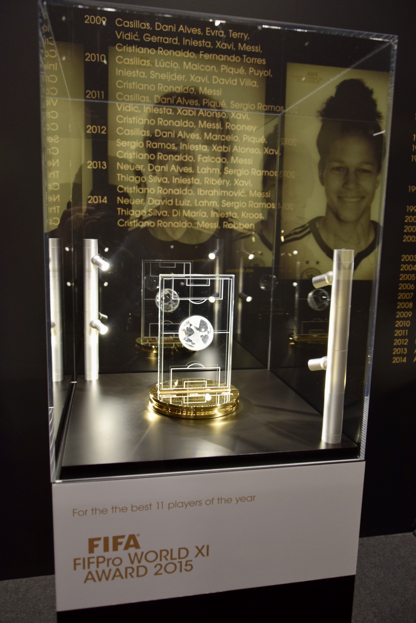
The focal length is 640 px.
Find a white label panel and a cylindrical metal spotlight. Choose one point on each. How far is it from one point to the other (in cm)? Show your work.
White label panel: at (203, 532), depth: about 108.1 cm
Cylindrical metal spotlight: at (336, 342), depth: about 112.9 cm
Offset across the image: about 39.8 cm
Depth offset = 112.9 - 108.1 = 4.8 cm
Straight-line distance = sqrt(offset across the image^2 + depth offset^2) = sqrt(39.8^2 + 4.8^2) = 40.1 cm
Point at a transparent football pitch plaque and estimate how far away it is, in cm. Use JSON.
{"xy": [199, 349], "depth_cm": 130.1}
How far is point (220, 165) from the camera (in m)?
1.318
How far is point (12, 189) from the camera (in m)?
1.260
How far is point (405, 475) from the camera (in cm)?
162.1
